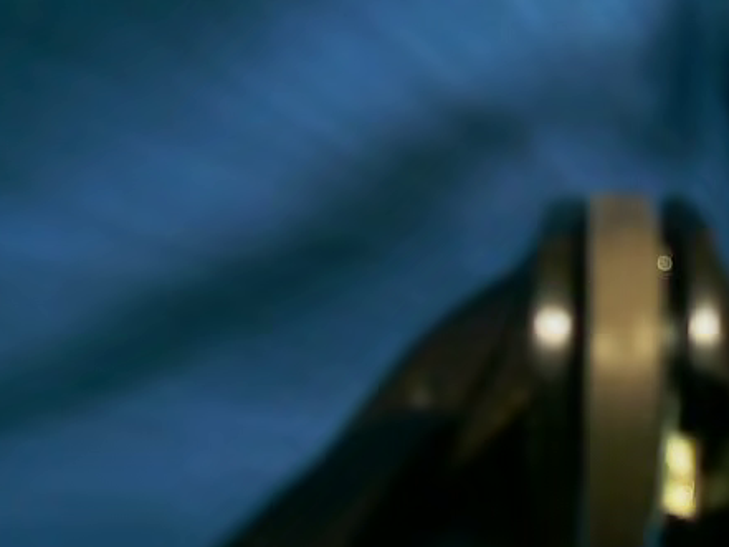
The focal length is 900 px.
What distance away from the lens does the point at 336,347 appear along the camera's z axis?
0.146 metres

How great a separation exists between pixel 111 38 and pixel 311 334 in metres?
0.049

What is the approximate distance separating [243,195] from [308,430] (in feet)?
0.124

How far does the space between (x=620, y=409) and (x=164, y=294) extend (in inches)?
2.76

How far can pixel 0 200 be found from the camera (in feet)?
0.422

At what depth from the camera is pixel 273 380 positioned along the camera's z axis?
0.477 ft

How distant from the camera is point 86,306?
133mm

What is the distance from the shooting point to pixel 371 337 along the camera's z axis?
14.7 centimetres

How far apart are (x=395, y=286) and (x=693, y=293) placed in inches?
2.42

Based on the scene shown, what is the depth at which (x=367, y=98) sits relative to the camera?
132 mm

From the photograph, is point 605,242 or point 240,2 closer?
point 605,242

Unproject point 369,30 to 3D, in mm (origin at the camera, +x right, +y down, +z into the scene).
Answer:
(2, -34, 130)

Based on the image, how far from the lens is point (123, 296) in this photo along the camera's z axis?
13.3 centimetres

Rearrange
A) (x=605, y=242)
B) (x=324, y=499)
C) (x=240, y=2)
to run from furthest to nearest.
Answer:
(x=240, y=2) → (x=605, y=242) → (x=324, y=499)

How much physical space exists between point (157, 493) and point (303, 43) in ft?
0.223

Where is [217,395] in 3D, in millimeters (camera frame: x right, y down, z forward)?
(-21, 18, 144)

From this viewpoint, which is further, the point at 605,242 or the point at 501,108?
the point at 501,108

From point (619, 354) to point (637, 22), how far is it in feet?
0.235

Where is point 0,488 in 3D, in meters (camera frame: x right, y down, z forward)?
(-0.048, 0.030, 0.139)

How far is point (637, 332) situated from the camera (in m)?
0.089

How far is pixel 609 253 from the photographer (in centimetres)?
9.5

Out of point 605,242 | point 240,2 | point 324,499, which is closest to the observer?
point 324,499
